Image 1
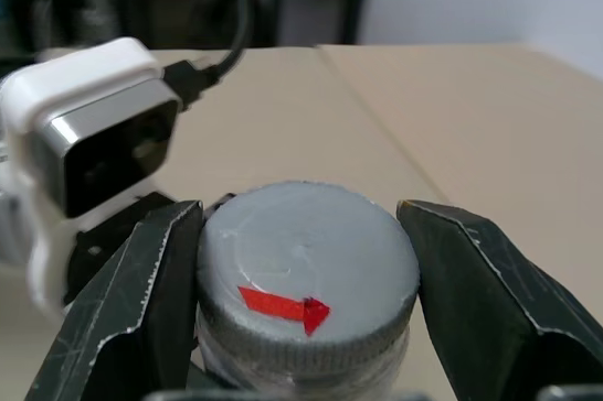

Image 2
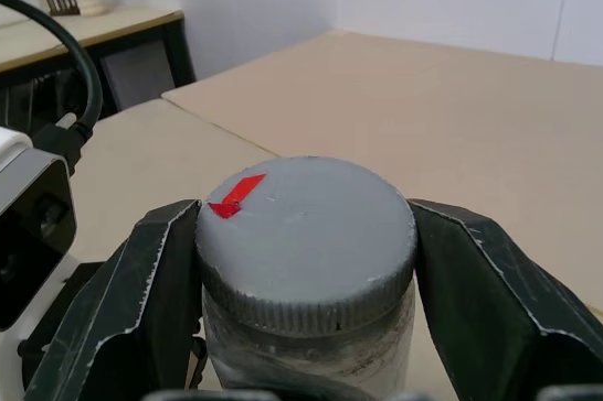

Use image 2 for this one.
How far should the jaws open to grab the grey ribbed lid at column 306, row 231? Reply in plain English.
To fit around the grey ribbed lid at column 306, row 231, the fingers should spread 1.7 in.
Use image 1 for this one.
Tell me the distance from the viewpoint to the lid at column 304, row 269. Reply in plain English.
From the lens, the lid at column 304, row 269 is about 3.3 in away.
